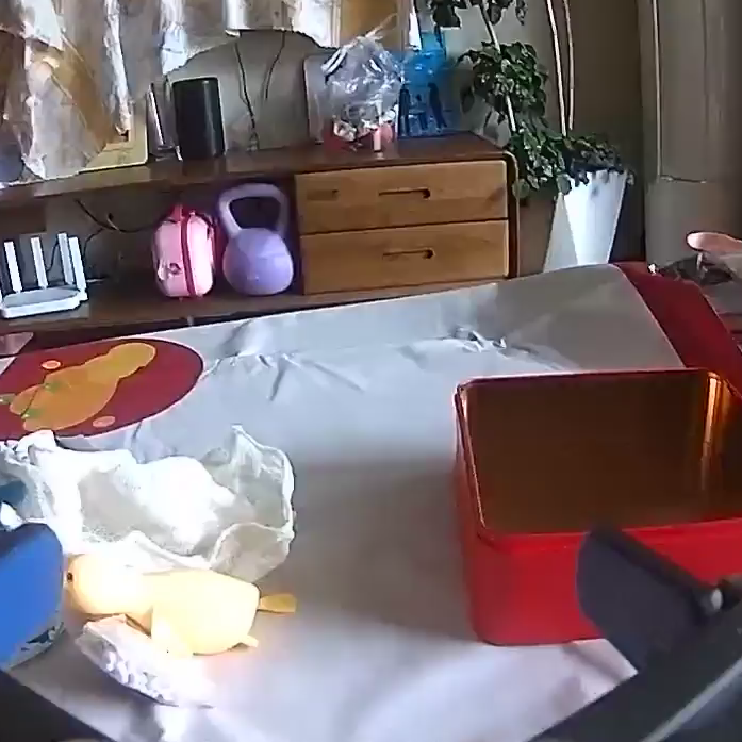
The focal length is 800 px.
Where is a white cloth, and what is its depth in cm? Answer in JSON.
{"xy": [219, 512], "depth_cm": 43.8}
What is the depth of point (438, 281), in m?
1.879
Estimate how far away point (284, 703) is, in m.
0.335
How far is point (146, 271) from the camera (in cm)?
210.6
